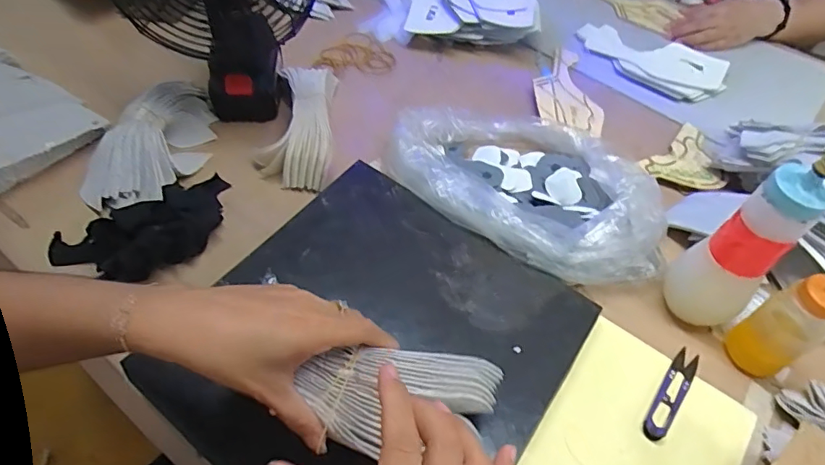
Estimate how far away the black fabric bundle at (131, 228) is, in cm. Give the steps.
Edge pixels: (50, 263), (230, 186)
True size ~ 19.1 cm
Size in the image = sqrt((230 - 50)**2 + (263 - 186)**2) = 196 px
Focal length ~ 520 px
Depth = focal length * true size / size in the image = 520 * 19.1 / 196 = 50.7 cm
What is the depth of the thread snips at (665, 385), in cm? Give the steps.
Edge pixels: (696, 355), (652, 441)
True size ~ 8.5 cm
Size in the image = sqrt((696 - 652)**2 + (441 - 355)**2) = 97 px
Depth = focal length * true size / size in the image = 520 * 8.5 / 97 = 45.6 cm
